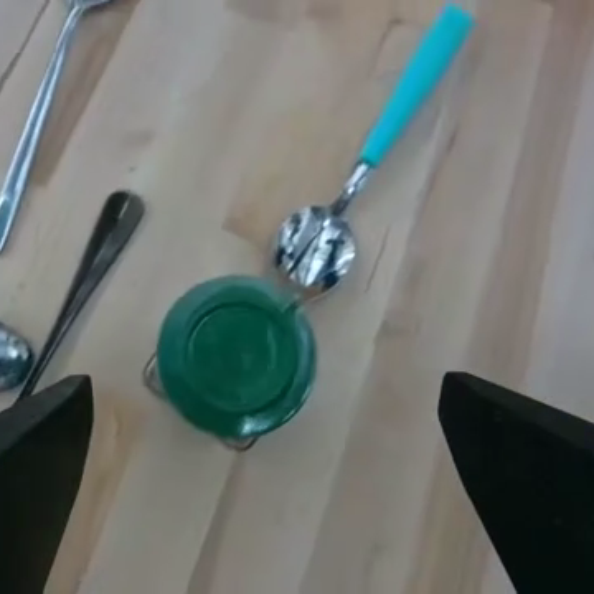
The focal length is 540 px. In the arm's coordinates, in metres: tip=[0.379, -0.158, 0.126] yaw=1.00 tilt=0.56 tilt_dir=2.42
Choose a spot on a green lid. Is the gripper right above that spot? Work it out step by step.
Green lid: pixel (235, 352)
Spot straight below the gripper: (247, 399)
Error right in the picture ~ -0.003 m
Error up in the picture ~ 0.012 m
Picture right, in the arm's axes = (cos(yaw), sin(yaw)) = (cos(1.00), sin(1.00)) = (0.540, 0.841)
Picture up, in the arm's axes = (-sin(yaw), cos(yaw)) = (-0.841, 0.540)
Move = error right * picture right + error up * picture up = -0.003 * (0.540, 0.841) + 0.012 * (-0.841, 0.540) = (-0.012, 0.004) m
New position = tip + move = (0.379, -0.158) + (-0.012, 0.004) = (0.367, -0.154) m
Length of the move = sqrt((-0.012)**2 + 0.004**2) = 0.013 m
Lined up (within 0.02 m)? 0.013 < 0.02, so yes
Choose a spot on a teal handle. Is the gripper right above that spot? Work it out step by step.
Teal handle: pixel (443, 40)
Spot straight below the gripper: (247, 399)
Error right in the picture ~ 0.122 m
Error up in the picture ~ 0.190 m
Picture right, in the arm's axes = (cos(yaw), sin(yaw)) = (cos(1.00), sin(1.00)) = (0.540, 0.841)
Picture up, in the arm's axes = (-sin(yaw), cos(yaw)) = (-0.841, 0.540)
Move = error right * picture right + error up * picture up = 0.122 * (0.540, 0.841) + 0.190 * (-0.841, 0.540) = (-0.094, 0.205) m
New position = tip + move = (0.379, -0.158) + (-0.094, 0.205) = (0.285, 0.047) m
Length of the move = sqrt((-0.094)**2 + 0.205**2) = 0.226 m
Lined up (within 0.02 m)? 0.226 >= 0.02, so no
